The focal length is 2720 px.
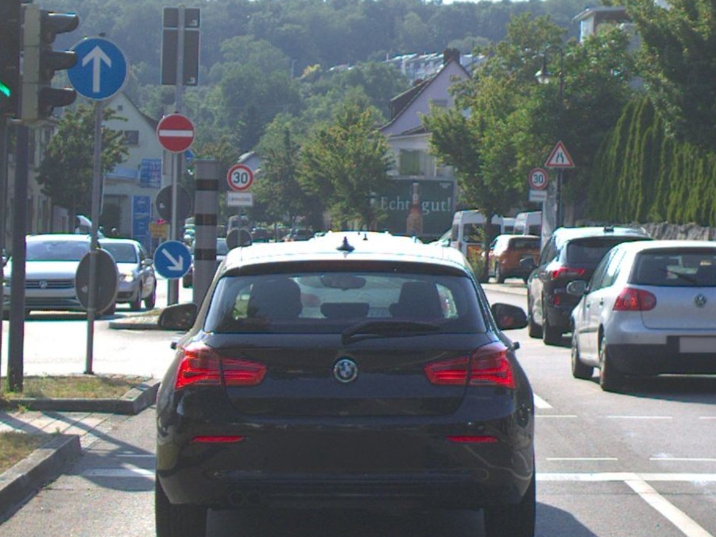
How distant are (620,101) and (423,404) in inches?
2630

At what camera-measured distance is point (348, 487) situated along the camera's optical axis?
11.7 meters

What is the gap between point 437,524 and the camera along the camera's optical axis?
40.5ft

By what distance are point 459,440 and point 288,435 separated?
2.42 ft

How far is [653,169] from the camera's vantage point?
235 feet

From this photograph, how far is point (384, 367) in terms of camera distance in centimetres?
1180

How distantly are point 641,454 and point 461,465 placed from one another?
721 cm

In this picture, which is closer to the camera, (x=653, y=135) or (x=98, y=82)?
(x=98, y=82)

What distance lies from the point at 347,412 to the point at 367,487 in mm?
333

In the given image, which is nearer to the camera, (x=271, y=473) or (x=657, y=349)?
(x=271, y=473)

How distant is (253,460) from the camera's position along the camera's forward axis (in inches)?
462

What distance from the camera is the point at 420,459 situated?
38.5 feet

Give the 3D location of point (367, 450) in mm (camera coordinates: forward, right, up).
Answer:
(11597, 40, -769)

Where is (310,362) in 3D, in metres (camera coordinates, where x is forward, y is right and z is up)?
(11.83, -0.21, -0.41)

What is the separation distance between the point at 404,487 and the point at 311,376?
623 mm

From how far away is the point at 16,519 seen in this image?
1380 cm

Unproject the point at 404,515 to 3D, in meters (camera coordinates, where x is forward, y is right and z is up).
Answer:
(11.73, 0.20, -1.06)

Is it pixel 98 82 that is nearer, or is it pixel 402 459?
pixel 402 459

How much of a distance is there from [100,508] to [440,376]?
349cm

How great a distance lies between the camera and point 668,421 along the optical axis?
22169mm

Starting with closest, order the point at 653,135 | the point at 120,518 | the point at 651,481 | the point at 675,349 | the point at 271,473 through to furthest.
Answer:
1. the point at 271,473
2. the point at 120,518
3. the point at 651,481
4. the point at 675,349
5. the point at 653,135

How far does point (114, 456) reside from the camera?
1804 cm

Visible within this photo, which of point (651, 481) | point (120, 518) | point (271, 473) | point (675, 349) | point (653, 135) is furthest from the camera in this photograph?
point (653, 135)
